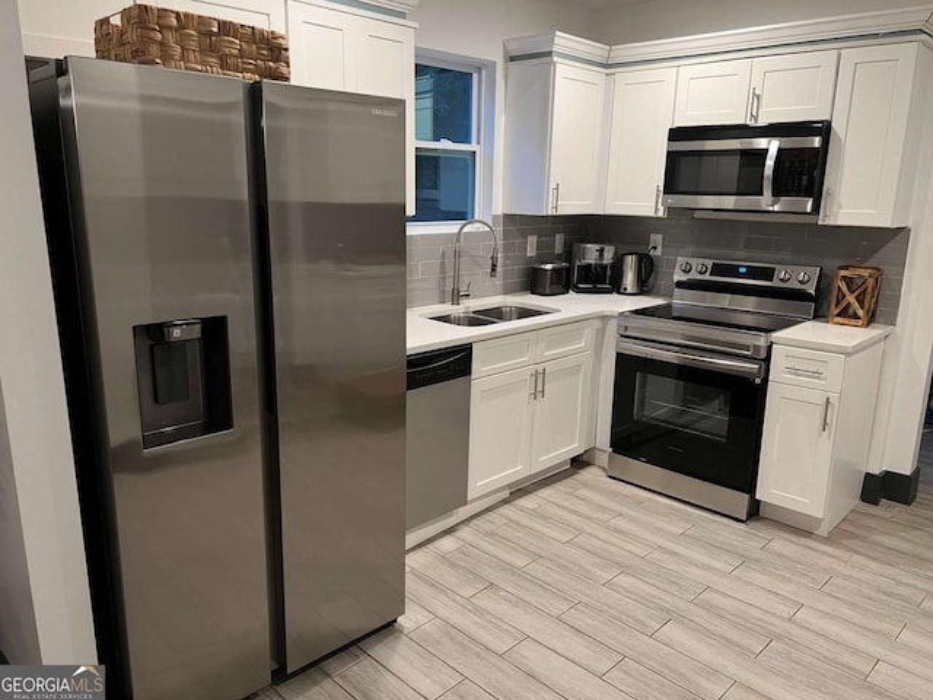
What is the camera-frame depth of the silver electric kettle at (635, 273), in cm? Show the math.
Edge pixels: (635, 252), (635, 295)
True size parallel to the image plane ≈ 26.6 cm
Apparent size = 295 − 252 = 43 px
Focal length ≈ 690 px
Depth = focal length × true size / apparent size = 690 × 26.6 / 43 = 426.8 cm
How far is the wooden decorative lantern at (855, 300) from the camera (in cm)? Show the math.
Edge pixels: (855, 266), (855, 327)
True size parallel to the image plane ≈ 29.8 cm
Apparent size = 327 − 266 = 61 px
Depth = focal length × true size / apparent size = 690 × 29.8 / 61 = 337.1 cm
